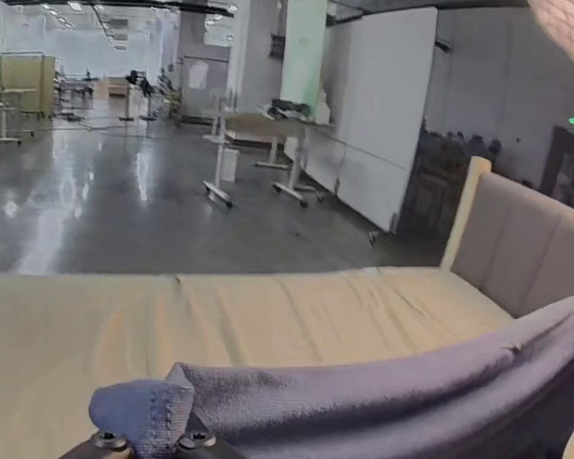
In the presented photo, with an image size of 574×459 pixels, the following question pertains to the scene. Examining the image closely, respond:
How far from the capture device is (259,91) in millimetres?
5795

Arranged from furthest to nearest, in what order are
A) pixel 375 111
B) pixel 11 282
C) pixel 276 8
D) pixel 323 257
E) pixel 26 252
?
1. pixel 276 8
2. pixel 375 111
3. pixel 323 257
4. pixel 26 252
5. pixel 11 282

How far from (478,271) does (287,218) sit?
6.658 feet

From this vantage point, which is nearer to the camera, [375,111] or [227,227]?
[227,227]

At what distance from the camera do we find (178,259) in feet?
6.837

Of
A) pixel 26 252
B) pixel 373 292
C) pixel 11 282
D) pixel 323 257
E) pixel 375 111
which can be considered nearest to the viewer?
pixel 11 282

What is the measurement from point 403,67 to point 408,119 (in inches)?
16.91

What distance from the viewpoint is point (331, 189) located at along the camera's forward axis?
3.952 metres

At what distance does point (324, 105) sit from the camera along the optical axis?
3.796 meters

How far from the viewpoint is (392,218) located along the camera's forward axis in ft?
10.025

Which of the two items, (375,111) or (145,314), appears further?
(375,111)

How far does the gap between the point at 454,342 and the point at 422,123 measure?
223.5 cm

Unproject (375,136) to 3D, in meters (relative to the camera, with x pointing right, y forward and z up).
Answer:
(0.785, 3.290, 0.782)

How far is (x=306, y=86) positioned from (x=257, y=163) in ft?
4.447

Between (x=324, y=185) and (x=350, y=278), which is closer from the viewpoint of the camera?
(x=350, y=278)

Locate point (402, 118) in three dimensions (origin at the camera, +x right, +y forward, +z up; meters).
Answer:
(0.935, 2.939, 0.840)

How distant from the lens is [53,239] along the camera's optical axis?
1.968 m

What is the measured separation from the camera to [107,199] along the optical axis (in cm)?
276.9

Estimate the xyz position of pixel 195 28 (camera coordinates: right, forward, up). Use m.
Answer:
(-1.425, 6.367, 3.679)

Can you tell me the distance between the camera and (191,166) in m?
4.249

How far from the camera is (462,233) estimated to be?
1263 mm

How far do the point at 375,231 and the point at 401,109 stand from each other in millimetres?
1007

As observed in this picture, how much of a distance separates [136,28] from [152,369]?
7.071 metres
